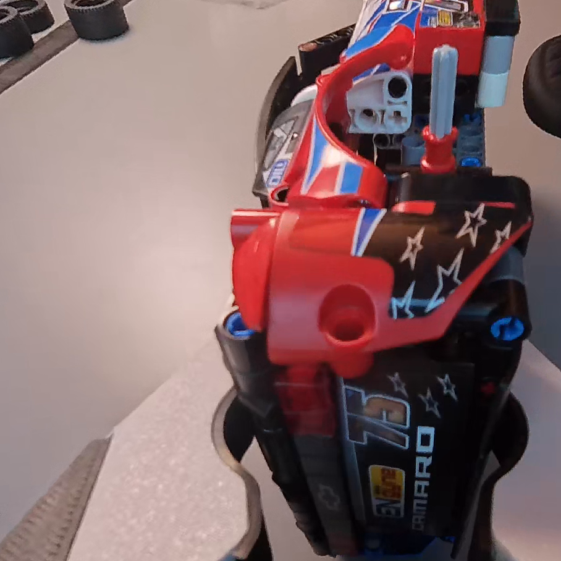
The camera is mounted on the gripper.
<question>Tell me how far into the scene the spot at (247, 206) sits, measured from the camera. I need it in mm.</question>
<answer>~305 millimeters</answer>
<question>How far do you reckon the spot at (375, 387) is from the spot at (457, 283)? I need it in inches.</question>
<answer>~1.0 inches</answer>
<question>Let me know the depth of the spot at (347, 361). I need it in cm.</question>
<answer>~7.8 centimeters</answer>
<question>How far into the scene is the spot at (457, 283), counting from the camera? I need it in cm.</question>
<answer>~6.9 centimeters</answer>
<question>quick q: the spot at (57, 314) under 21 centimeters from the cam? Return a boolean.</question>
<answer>False</answer>
